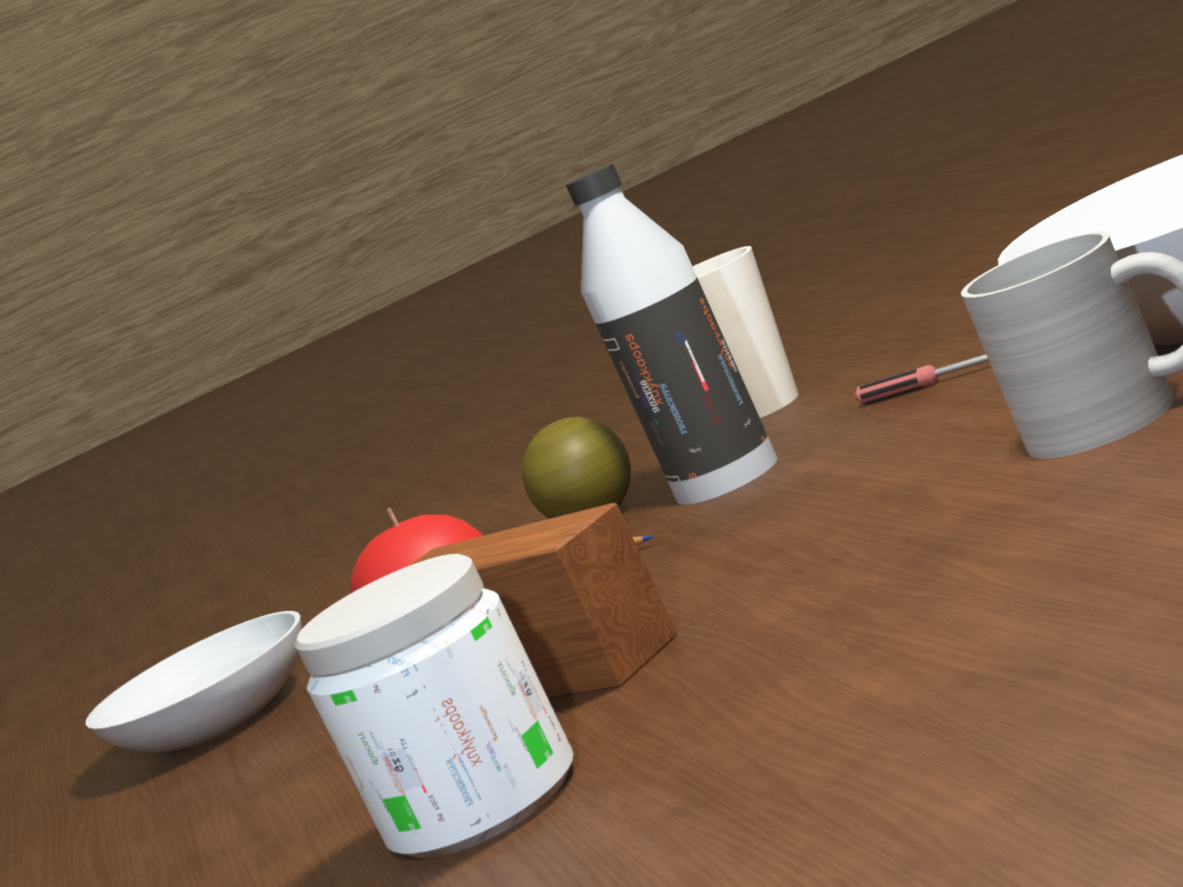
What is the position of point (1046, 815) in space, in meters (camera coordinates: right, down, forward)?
(0.135, 0.110, 0.580)

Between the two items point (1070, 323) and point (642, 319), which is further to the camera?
point (642, 319)

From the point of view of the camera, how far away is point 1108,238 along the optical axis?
0.899m

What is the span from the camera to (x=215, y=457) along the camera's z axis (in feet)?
8.057

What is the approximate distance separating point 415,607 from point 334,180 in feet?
9.448

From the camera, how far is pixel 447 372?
7.365 ft

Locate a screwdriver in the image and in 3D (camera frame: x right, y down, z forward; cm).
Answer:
[909,380], at (18.7, -3.7, 115.3)

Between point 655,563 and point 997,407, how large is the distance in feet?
0.657

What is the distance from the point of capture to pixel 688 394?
111.3 cm

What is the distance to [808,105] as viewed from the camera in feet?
12.113

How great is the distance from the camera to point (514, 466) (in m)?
1.497

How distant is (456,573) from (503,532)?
172 mm

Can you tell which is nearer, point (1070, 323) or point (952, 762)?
point (952, 762)

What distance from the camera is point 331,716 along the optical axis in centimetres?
76.4

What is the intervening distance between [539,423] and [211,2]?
2.086m

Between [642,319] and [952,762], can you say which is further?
[642,319]

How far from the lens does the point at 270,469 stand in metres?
2.112

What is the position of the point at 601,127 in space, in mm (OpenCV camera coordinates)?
(20, -596, 3686)

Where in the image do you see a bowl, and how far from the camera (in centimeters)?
(194, 674), 118.6 centimeters
